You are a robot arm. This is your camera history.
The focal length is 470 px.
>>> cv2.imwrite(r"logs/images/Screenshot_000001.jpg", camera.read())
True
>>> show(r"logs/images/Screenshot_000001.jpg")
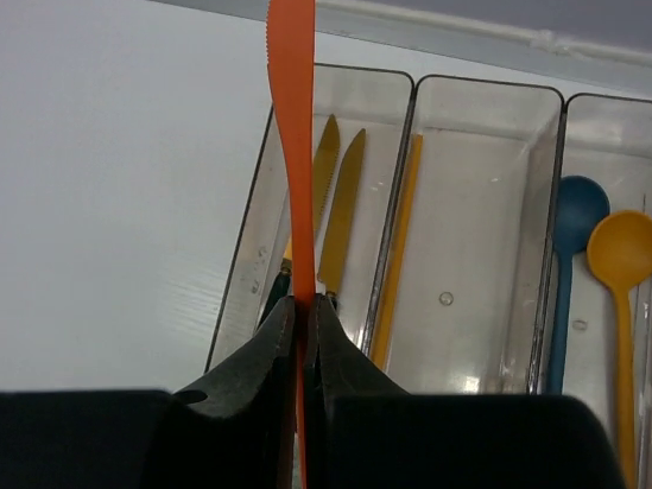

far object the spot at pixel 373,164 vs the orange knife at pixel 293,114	the spot at pixel 373,164
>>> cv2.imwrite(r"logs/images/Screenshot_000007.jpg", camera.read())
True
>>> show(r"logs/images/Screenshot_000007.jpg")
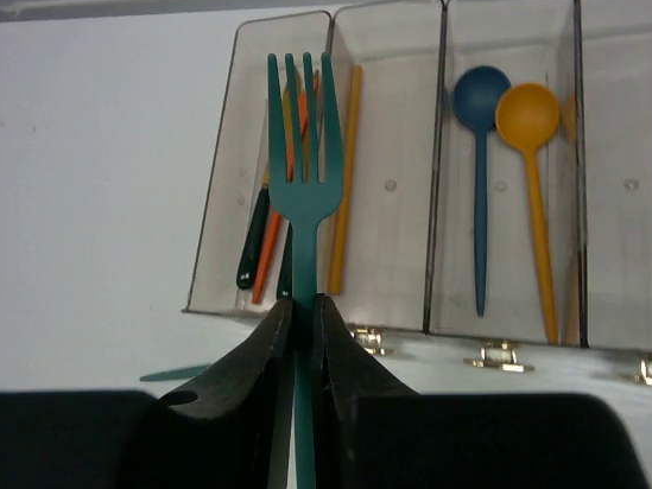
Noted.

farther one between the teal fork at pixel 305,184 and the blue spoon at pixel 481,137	the blue spoon
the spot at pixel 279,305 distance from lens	13.3 cm
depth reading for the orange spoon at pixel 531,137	32.1 cm
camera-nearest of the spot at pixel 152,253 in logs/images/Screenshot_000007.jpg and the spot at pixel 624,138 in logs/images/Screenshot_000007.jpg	the spot at pixel 624,138 in logs/images/Screenshot_000007.jpg
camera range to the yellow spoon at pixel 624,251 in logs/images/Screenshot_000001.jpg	27.4 cm
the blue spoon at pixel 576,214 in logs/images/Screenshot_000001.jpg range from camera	28.0 cm
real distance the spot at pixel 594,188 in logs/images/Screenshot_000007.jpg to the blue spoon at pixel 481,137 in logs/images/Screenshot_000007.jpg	8.1 cm
